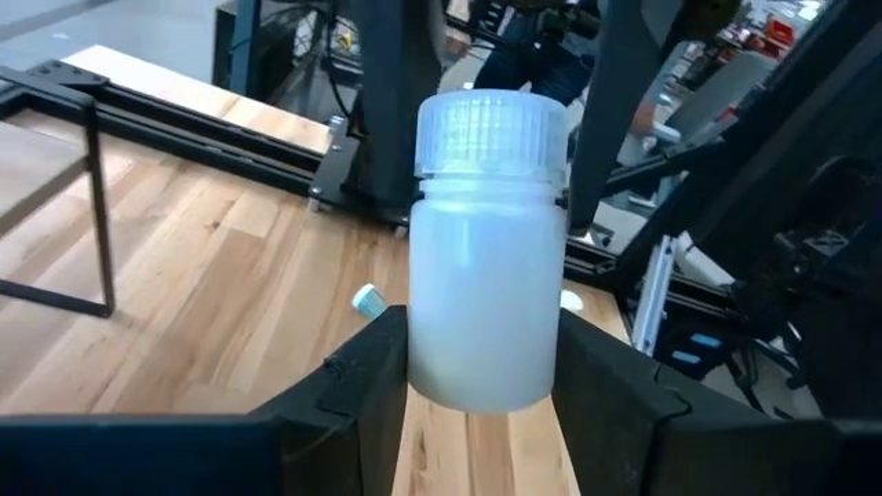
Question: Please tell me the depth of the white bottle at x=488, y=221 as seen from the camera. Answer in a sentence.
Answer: It's about 3.4in away.

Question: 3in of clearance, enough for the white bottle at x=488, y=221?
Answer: yes

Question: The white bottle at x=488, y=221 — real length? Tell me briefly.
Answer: Maybe 2.5in.

